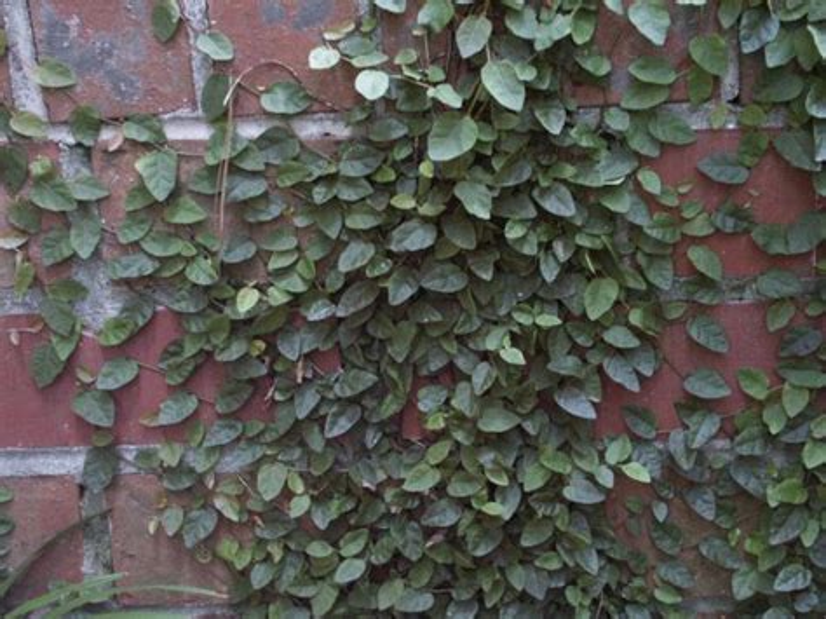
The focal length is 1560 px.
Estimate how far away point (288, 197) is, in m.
0.678
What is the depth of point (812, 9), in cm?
63.6
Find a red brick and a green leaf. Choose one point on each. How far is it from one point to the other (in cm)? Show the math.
Red brick: at (692, 360), depth ≈ 69.7 cm
Green leaf: at (504, 84), depth ≈ 64.2 cm
Difference in the image plane ≈ 14.5 cm
Depth difference = 69.7 - 64.2 = 5.5 cm
Straight-line distance = sqrt(difference in the image plane^2 + depth difference^2) = sqrt(14.5^2 + 5.5^2) = 15.5 cm
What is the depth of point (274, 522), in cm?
71.4
